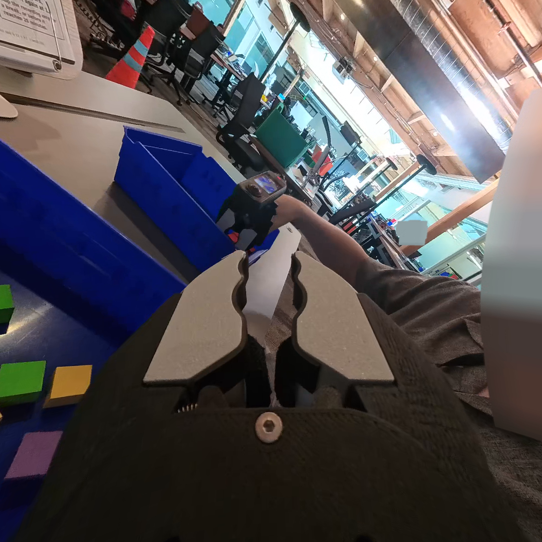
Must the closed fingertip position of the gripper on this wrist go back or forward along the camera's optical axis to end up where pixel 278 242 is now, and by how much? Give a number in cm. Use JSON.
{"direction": "forward", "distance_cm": 63.4}

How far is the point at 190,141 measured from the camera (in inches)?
31.81

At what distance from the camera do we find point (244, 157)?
2335 mm

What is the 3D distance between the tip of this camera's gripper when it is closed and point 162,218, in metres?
0.344

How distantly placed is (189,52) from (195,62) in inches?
9.41

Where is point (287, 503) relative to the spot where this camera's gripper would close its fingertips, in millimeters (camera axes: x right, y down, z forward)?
(3, 50, -104)

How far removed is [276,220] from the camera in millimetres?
434

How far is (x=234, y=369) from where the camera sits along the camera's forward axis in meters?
0.071

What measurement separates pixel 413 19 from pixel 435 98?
1.035m

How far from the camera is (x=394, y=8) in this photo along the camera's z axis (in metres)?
3.002

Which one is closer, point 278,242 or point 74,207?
point 74,207

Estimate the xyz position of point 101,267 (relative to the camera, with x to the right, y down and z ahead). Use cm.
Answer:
(-18.3, -0.3, 24.5)

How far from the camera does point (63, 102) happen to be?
0.459m

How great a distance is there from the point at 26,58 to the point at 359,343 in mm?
484

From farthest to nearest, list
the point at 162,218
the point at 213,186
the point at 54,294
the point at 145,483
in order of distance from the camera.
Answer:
the point at 213,186 > the point at 162,218 > the point at 54,294 > the point at 145,483

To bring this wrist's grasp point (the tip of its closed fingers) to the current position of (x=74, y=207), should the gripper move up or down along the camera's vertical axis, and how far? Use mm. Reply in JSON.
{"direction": "up", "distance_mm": 52}

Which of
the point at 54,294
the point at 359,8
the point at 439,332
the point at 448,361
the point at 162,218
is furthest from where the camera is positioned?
the point at 359,8

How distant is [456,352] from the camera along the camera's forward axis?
0.318 metres

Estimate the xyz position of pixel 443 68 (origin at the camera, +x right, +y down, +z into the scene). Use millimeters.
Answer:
(2152, -2530, 2845)

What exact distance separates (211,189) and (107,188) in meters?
0.229

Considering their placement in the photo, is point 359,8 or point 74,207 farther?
point 359,8

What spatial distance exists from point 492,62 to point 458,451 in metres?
4.852

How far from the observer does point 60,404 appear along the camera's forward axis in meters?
0.195

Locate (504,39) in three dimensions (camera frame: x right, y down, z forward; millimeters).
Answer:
(2762, -2732, 2686)

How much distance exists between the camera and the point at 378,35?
10.618ft

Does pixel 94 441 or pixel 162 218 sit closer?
pixel 94 441

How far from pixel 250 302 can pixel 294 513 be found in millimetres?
438
